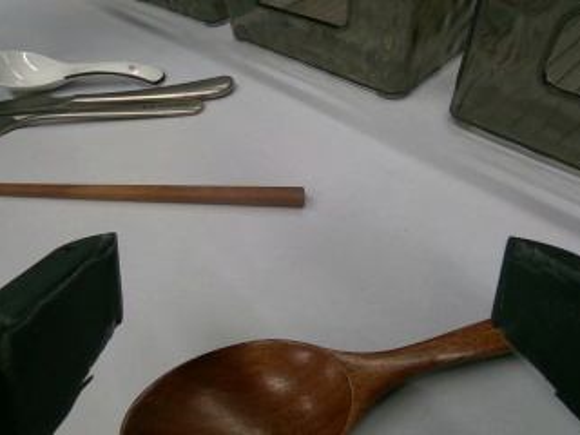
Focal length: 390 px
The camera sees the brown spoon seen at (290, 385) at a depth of 0.114 m.
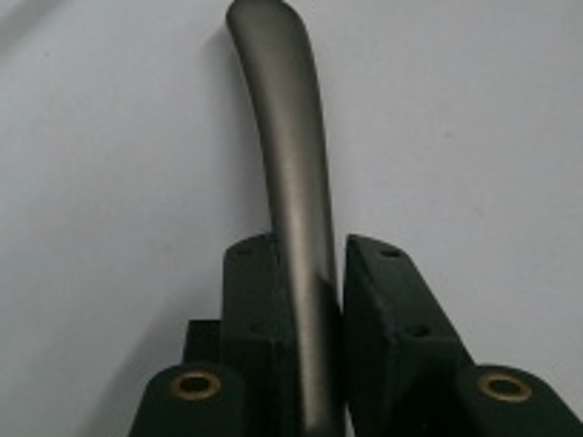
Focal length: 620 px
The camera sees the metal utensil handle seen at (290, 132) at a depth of 0.111 m.
